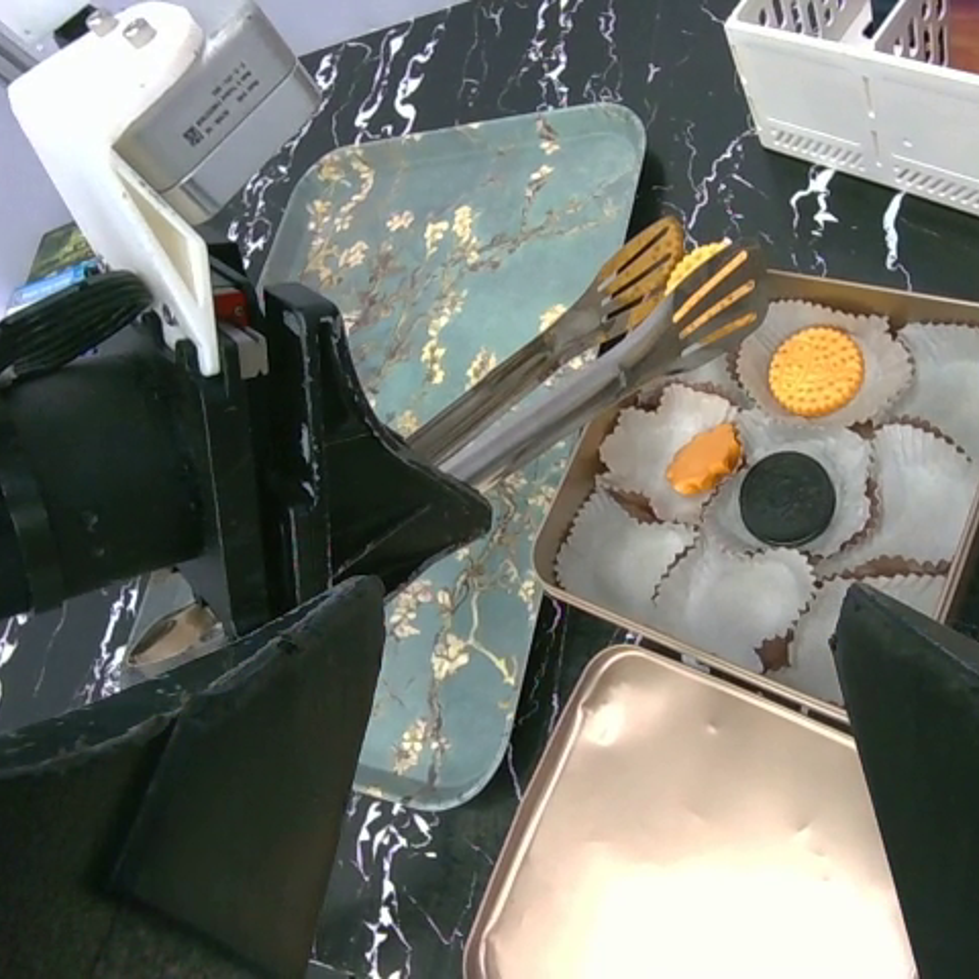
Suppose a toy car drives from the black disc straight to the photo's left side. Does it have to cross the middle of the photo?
Yes.
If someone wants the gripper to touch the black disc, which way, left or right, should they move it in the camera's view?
Right.
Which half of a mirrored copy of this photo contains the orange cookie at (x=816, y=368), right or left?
Left.
